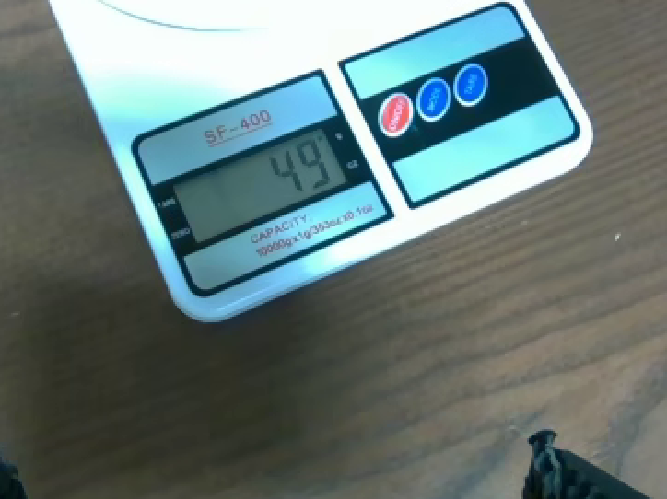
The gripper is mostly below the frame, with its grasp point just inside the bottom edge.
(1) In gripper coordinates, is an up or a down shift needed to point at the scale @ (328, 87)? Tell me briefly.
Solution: The gripper should go up.
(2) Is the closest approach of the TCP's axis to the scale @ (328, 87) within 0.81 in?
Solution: Nope
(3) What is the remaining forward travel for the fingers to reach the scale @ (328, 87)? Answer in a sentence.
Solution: Measured along the approach axis, the fingertips are short of the scale @ (328, 87) by 13.4 cm.
